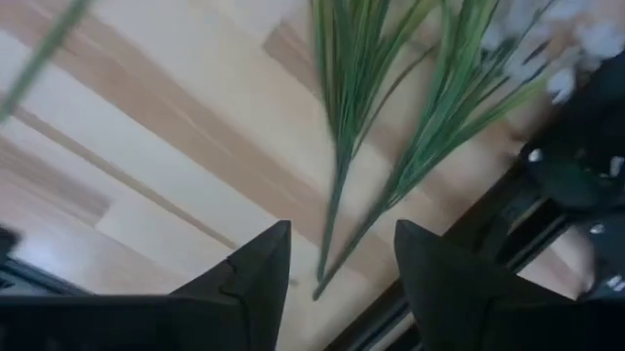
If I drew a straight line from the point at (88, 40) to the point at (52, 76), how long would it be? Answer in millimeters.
33 mm
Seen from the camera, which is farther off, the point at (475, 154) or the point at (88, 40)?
The point at (475, 154)
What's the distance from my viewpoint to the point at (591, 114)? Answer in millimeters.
229 mm
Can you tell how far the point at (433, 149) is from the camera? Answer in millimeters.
244 mm
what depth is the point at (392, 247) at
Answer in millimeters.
279 mm
